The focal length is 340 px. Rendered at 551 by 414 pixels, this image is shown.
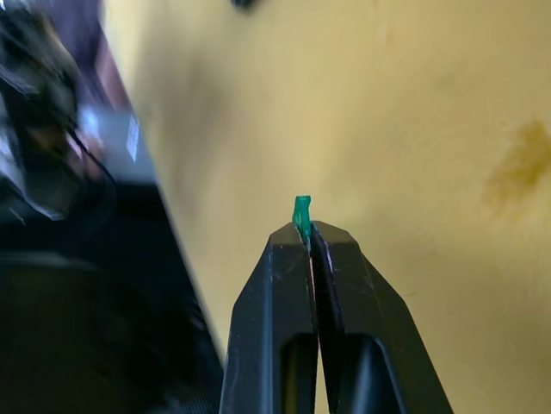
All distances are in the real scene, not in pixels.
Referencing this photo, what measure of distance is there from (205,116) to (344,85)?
4.97 inches

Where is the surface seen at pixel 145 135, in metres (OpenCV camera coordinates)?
(-0.133, -0.070, 0.341)

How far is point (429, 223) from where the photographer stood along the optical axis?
98mm

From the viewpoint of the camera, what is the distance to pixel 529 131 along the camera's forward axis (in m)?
0.079

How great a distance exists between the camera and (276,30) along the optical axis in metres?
0.157

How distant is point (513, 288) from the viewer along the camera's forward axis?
8.2 centimetres

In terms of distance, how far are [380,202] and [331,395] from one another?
0.064m

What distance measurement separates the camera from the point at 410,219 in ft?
0.339

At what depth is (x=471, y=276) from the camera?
0.293 ft

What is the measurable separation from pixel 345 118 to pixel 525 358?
0.289 feet

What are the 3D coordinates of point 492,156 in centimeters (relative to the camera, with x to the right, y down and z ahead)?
(5.5, -1.2, 8.6)

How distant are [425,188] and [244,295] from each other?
6.4 cm

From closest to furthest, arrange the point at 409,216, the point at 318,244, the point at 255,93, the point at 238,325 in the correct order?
the point at 238,325
the point at 318,244
the point at 409,216
the point at 255,93

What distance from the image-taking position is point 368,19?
11.4cm

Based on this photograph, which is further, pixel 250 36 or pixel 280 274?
pixel 250 36

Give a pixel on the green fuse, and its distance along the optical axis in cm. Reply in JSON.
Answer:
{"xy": [302, 214], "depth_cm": 9.8}

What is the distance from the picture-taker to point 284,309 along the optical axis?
0.203ft

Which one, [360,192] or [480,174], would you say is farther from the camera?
[360,192]
